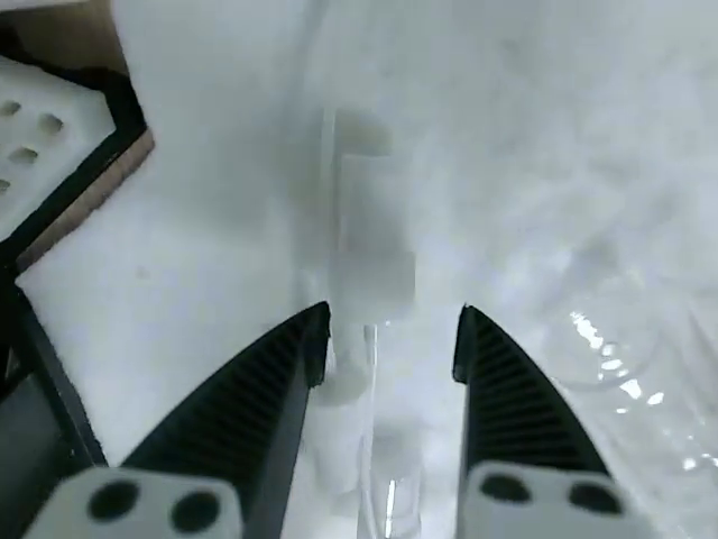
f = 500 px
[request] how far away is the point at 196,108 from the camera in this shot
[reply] Roughly 13.3 centimeters.
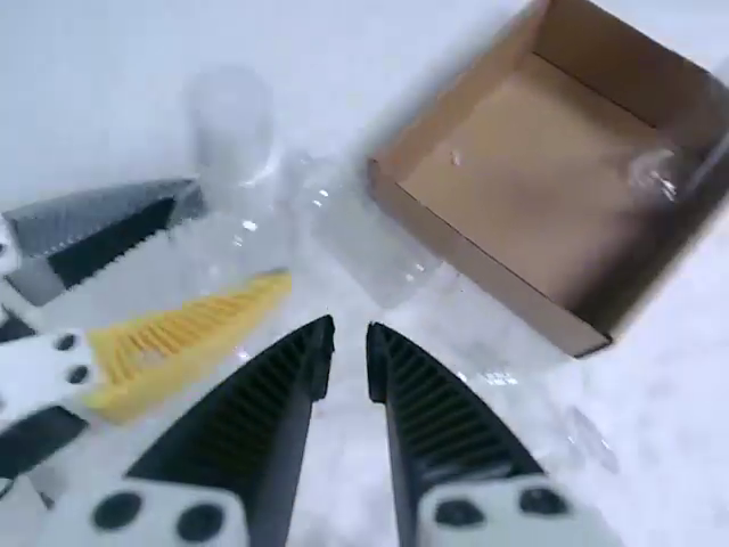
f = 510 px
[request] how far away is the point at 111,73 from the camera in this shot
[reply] Roughly 38.3 centimeters.
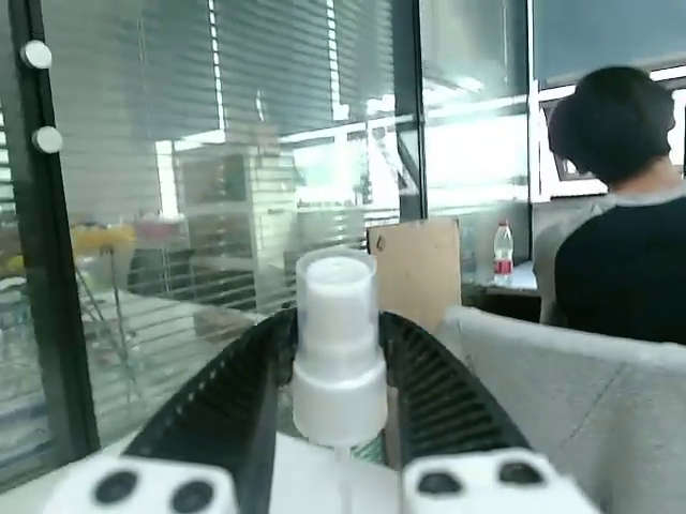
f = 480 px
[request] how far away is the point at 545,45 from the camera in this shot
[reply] Roughly 214.8 centimeters.
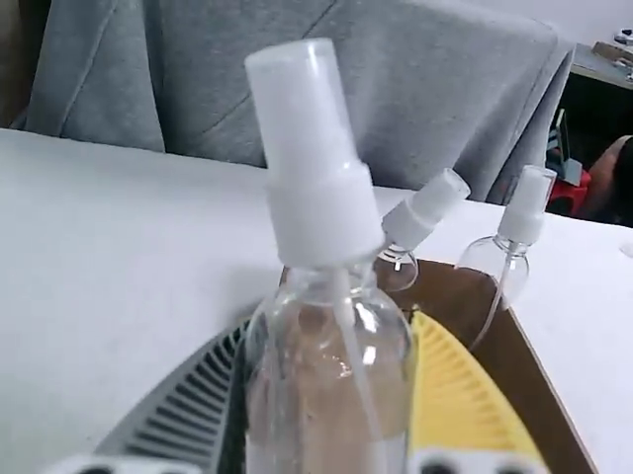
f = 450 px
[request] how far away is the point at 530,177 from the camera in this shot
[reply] Roughly 23.7 centimeters.
